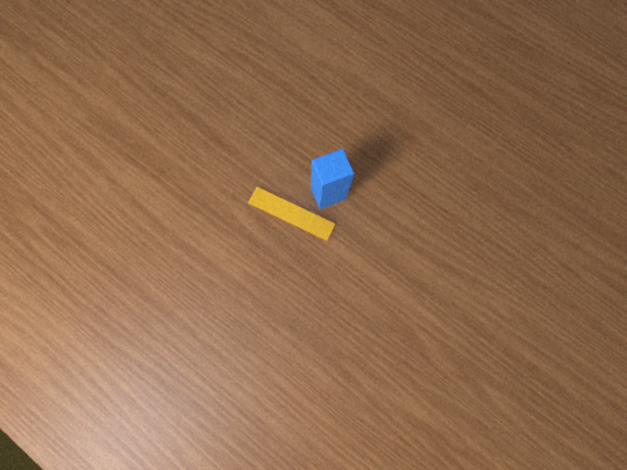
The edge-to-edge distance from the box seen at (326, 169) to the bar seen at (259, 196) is 0.7 cm.
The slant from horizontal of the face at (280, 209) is 0°.
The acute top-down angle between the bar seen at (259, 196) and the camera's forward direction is 68°.
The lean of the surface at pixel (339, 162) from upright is 90°.
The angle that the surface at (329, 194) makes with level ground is 90°.
